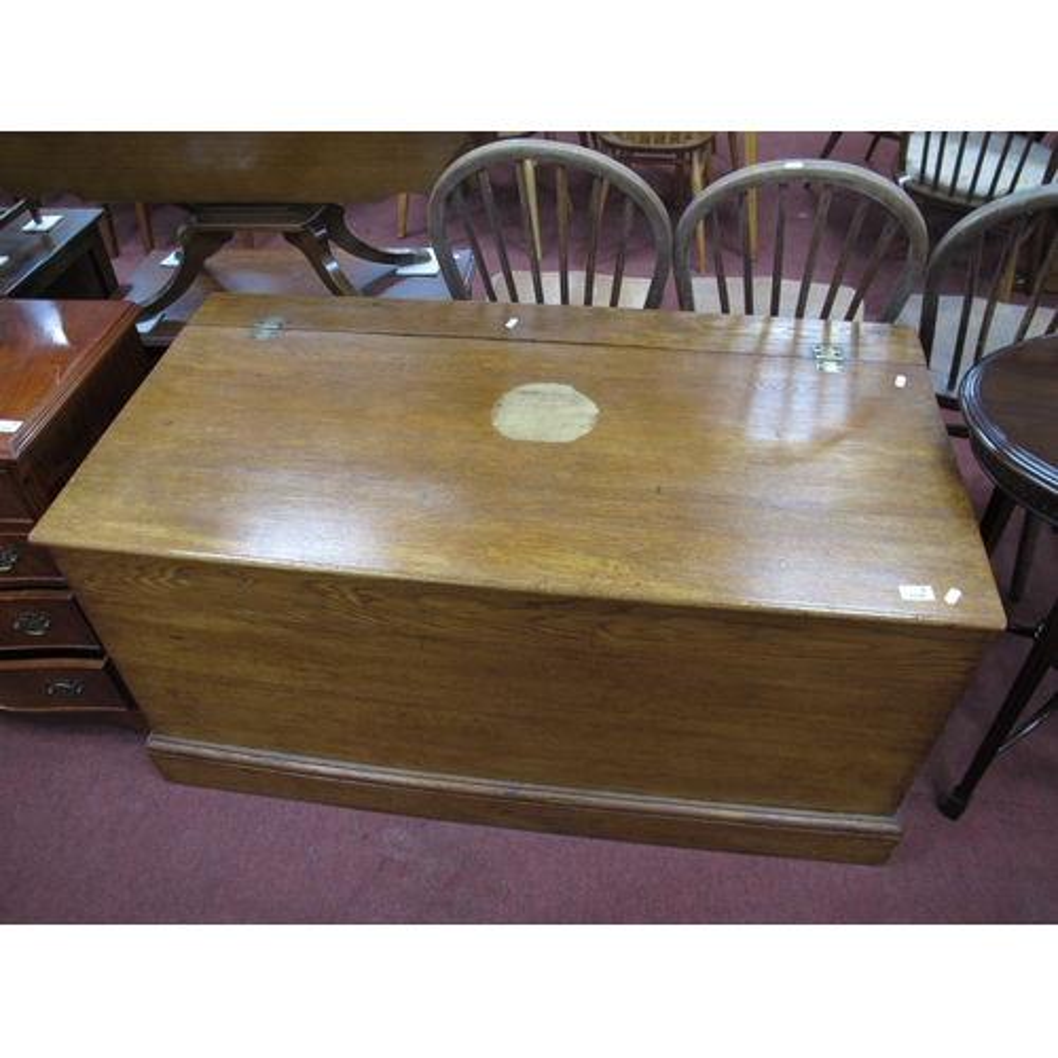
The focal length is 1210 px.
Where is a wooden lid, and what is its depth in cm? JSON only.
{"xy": [542, 508], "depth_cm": 136.6}
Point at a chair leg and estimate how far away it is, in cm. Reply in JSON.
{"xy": [697, 187], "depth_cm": 231.3}
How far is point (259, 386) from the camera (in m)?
1.523
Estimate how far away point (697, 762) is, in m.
1.467
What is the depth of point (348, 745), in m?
1.554
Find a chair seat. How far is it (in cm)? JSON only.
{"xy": [764, 299], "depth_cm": 218.2}
